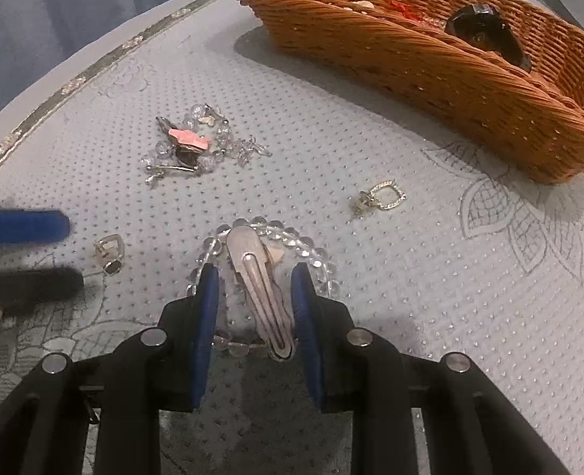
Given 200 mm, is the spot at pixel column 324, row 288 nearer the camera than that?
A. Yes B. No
A. Yes
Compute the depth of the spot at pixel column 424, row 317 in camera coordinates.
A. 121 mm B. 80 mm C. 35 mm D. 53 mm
A. 121 mm
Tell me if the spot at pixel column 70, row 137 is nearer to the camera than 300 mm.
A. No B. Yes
B. Yes
